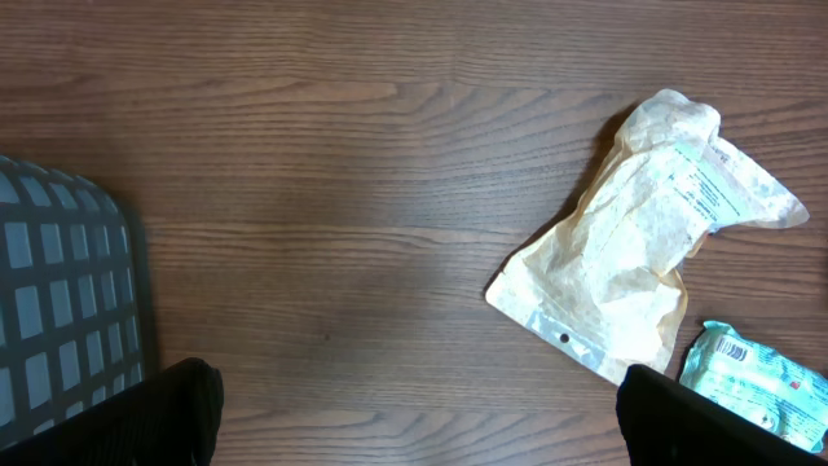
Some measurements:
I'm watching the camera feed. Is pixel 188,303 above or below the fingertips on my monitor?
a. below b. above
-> b. above
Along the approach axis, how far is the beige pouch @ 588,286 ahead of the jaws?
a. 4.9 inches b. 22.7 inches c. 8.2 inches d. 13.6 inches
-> c. 8.2 inches
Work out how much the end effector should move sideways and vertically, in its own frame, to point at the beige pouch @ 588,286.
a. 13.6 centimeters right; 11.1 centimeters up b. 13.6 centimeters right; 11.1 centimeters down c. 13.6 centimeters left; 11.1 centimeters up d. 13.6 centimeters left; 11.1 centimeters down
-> b. 13.6 centimeters right; 11.1 centimeters down
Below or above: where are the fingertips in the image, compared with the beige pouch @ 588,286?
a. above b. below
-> b. below
